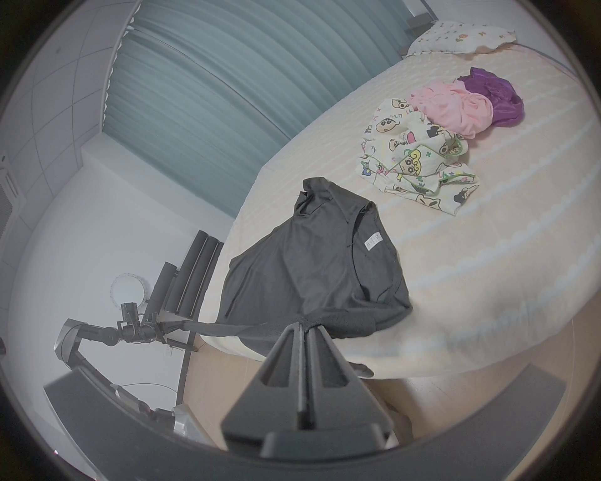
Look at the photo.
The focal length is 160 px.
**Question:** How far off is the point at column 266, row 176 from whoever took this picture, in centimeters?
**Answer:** 110.4 cm

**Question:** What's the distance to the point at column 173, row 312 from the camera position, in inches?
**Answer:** 60.5 in

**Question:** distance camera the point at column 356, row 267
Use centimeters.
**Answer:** 25.7 cm

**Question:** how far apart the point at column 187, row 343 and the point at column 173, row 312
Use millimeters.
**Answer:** 559 mm

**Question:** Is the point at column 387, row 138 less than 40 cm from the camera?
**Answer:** yes

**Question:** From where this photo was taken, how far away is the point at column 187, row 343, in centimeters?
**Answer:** 170.0 cm

